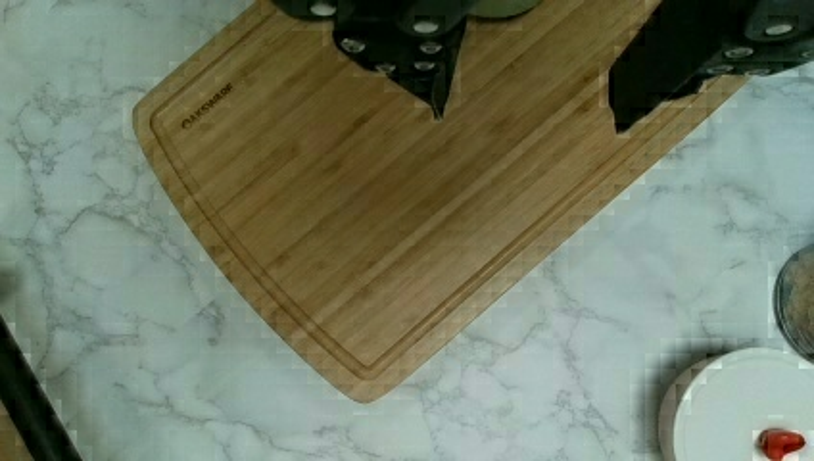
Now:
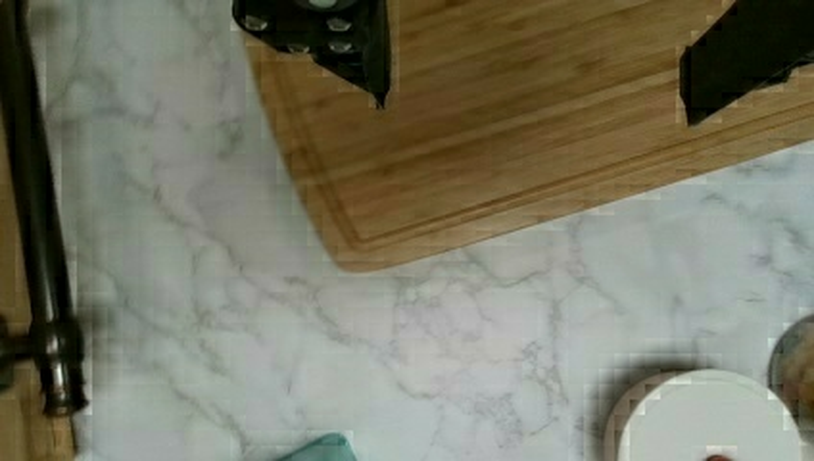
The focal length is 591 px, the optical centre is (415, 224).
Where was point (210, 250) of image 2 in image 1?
[237, 436]
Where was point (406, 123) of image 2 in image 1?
[363, 245]
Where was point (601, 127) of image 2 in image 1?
[534, 174]
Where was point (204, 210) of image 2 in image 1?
[215, 399]
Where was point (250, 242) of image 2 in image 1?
[269, 411]
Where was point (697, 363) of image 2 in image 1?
[713, 347]
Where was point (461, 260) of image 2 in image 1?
[464, 343]
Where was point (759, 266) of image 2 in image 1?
[726, 233]
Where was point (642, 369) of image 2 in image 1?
[668, 371]
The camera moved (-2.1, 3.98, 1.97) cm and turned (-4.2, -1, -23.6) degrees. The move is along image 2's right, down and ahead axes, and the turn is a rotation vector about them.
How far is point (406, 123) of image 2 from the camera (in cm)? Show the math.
In image 1: (363, 245)
Lens distortion: small
Without the rotation = (363, 245) rotated by (4.2, 1, 23.6) degrees = (378, 182)
Parallax in y = 182 - 123 = 59 px
Pixels from centre = 182 - 224 = -42 px
Depth = (focal length × move down - pixels from centre × move ahead) / parallax = (591 × 3.98 - (-42) × 1.97) / 59 = (2352.18 - (-82.74)) / 59 = 2434.92 / 59 = 41.3 cm
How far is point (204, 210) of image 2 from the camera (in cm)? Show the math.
In image 1: (215, 399)
Lens distortion: small
Without the rotation = (215, 399) rotated by (4.2, 1, 23.6) degrees = (185, 263)
Parallax in y = 263 - 210 = 53 px
Pixels from centre = 263 - 224 = 39 px
Depth = (focal length × move down - pixels from centre × move ahead) / parallax = (591 × 3.98 - 39 × 1.97) / 53 = (2352.18 - 76.83) / 53 = 2275.35 / 53 = 42.9 cm
